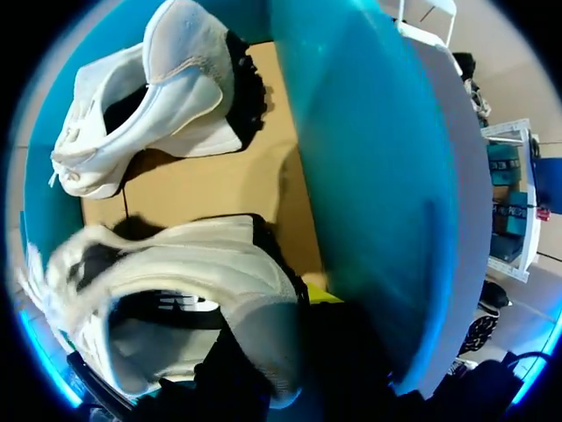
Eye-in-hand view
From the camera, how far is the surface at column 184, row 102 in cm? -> Approximately 7.0cm.
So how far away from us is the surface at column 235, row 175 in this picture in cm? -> Approximately 15.3cm.
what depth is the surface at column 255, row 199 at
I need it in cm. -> Approximately 15.6cm.
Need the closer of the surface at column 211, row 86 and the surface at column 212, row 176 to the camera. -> The surface at column 211, row 86.
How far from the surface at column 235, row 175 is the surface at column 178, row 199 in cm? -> Approximately 6.3cm.
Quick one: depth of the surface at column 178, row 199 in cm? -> Approximately 15.3cm.
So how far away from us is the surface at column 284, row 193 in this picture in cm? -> Approximately 15.6cm.
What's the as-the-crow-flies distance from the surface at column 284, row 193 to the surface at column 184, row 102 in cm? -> Approximately 10.7cm.
